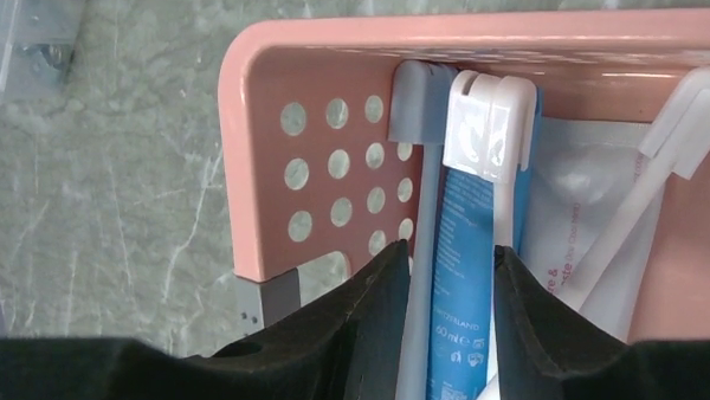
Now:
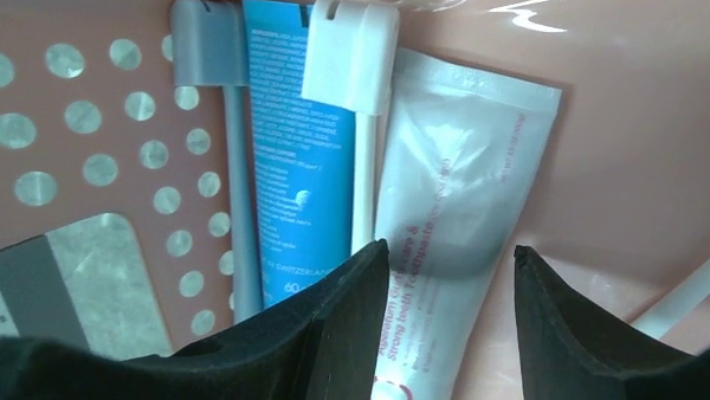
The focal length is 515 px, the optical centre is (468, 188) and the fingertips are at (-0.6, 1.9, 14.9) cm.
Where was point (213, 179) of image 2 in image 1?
[409, 225]
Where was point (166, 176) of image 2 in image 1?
[380, 221]
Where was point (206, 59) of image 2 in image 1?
[425, 118]
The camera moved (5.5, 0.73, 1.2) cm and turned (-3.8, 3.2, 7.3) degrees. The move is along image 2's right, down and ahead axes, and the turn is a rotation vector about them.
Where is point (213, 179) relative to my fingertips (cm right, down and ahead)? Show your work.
Same point in image 1: (409, 225)
Lens distortion: small
With the camera's turn undone = (409, 225) rotated by (3.8, -3.2, -7.3) degrees = (383, 200)
Parallax in x = 383 - 213 = 170 px
Pixels from centre = 383 - 468 = -85 px
Depth = (focal length × move right - pixels from centre × move ahead) / parallax = (515 × 5.5 - (-85) × 1.2) / 170 = (2832.5 - (-102)) / 170 = 2934.5 / 170 = 17.3 cm
Right of the camera = (x - centre x) × depth / focal length = (213 - 468) × 17.3 / 515 = -8.6 cm
Down from the camera = (y - centre y) × depth / focal length = (179 - 188) × 17.3 / 515 = -0.3 cm
From the fingertips = (right, down, depth) - fingertips = (-8.6, -0.3, 17.3) - (-0.6, 1.9, 14.9) = (-8.0, -2.2, 2.4) cm
Between the fingers? no
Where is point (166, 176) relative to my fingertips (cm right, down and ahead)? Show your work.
Same point in image 1: (380, 221)
Lens distortion: small
With the camera's turn undone = (380, 221) rotated by (3.8, -3.2, -7.3) degrees = (353, 200)
Parallax in x = 353 - 166 = 187 px
Pixels from centre = 353 - 468 = -115 px
Depth = (focal length × move right - pixels from centre × move ahead) / parallax = (515 × 5.5 - (-115) × 1.2) / 187 = (2832.5 - (-138)) / 187 = 2970.5 / 187 = 15.9 cm
Right of the camera = (x - centre x) × depth / focal length = (166 - 468) × 15.9 / 515 = -9.3 cm
Down from the camera = (y - centre y) × depth / focal length = (176 - 188) × 15.9 / 515 = -0.4 cm
From the fingertips = (right, down, depth) - fingertips = (-9.3, -0.4, 15.9) - (-0.6, 1.9, 14.9) = (-8.7, -2.3, 1.0) cm
Between the fingers? no
